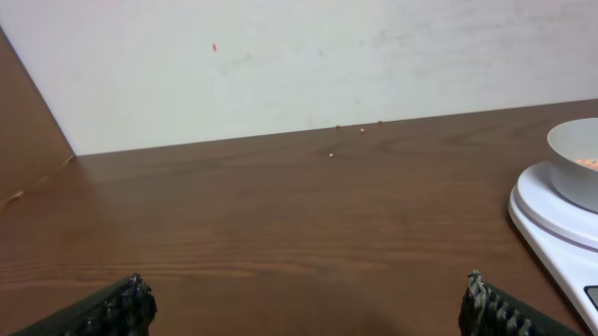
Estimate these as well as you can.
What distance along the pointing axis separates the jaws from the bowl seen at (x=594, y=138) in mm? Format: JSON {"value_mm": 242}
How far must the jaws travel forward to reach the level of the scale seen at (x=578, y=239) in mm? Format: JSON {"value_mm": 146}
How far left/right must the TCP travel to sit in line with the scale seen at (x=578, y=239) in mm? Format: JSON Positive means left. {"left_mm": -217}
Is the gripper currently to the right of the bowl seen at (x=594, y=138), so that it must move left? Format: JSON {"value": false}
